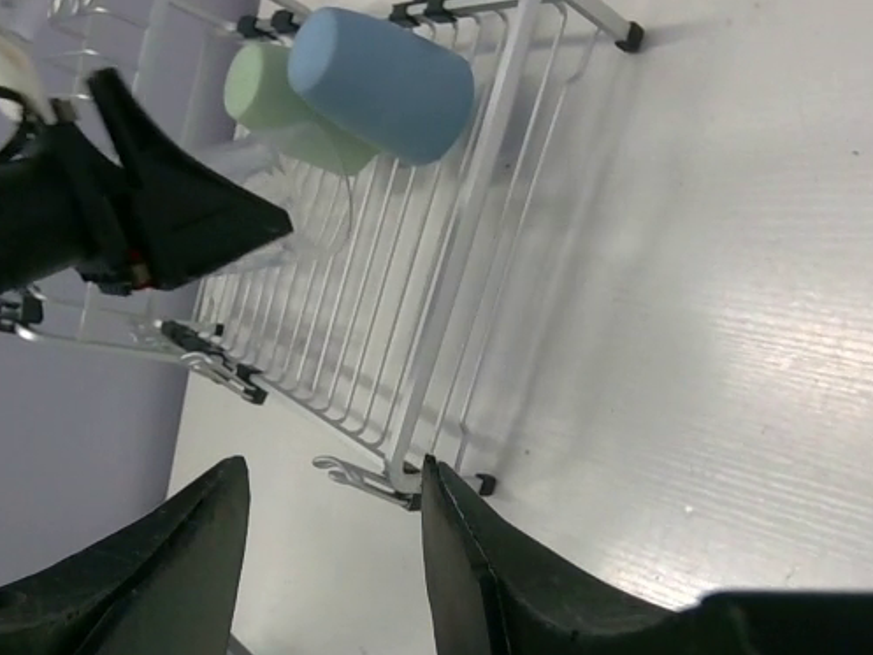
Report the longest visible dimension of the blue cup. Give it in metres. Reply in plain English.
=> That's around 0.120 m.
